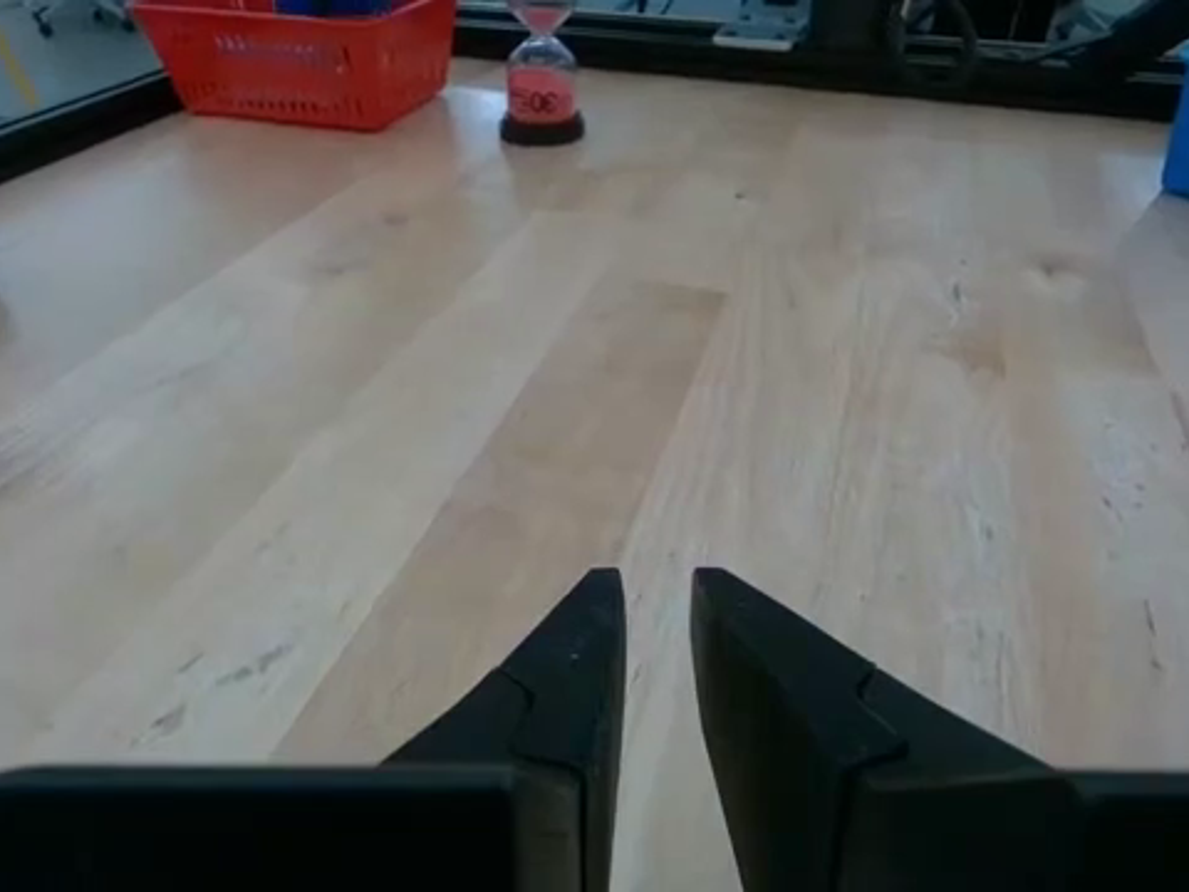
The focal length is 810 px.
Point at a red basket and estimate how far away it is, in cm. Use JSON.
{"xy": [298, 70], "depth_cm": 41.9}
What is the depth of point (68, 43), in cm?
367.2
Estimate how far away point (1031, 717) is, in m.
0.157
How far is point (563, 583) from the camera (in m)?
0.185
